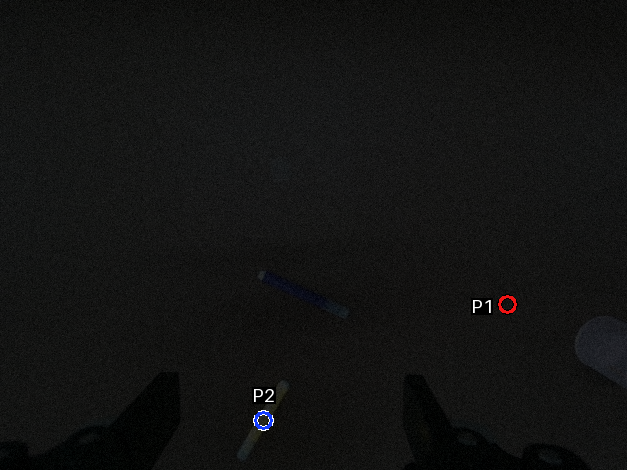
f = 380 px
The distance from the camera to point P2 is 0.532 m.
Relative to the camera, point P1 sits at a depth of 0.543 m.
